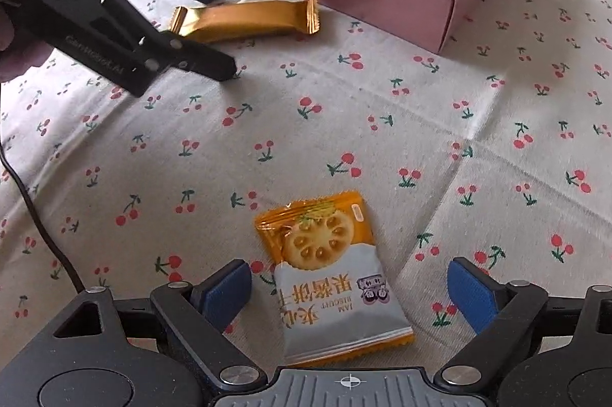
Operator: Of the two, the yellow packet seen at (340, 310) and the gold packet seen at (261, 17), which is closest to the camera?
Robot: The yellow packet
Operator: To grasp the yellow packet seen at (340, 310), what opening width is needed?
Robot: 4.2 centimeters
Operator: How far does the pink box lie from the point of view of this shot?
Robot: 21.2 centimeters
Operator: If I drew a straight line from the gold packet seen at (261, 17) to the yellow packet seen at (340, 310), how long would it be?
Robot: 18.6 centimeters
